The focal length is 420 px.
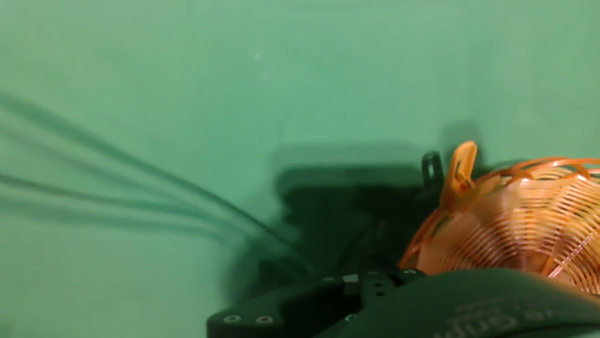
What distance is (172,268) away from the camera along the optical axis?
0.28 meters

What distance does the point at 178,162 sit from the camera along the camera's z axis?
0.888 feet

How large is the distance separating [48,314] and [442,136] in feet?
0.93

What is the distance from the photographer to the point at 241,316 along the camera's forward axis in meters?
0.11

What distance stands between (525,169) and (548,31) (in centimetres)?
9.3

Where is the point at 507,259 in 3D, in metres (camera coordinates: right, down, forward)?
(0.129, 0.056, 0.271)

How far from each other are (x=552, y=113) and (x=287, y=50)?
18.2 centimetres

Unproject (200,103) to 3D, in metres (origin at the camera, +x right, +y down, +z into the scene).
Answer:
(-0.067, -0.042, 0.268)

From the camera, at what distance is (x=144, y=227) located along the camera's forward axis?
0.898 ft

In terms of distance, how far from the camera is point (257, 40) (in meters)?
0.27

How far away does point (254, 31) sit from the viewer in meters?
0.27

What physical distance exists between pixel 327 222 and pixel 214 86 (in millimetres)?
114

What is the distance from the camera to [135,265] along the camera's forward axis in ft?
0.91

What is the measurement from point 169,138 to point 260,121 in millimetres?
58

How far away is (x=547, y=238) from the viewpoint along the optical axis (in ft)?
0.91

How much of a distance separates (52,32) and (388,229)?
9.62 inches

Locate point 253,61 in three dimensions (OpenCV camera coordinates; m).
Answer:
(-0.033, -0.069, 0.267)

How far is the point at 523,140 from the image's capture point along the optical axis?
287 mm
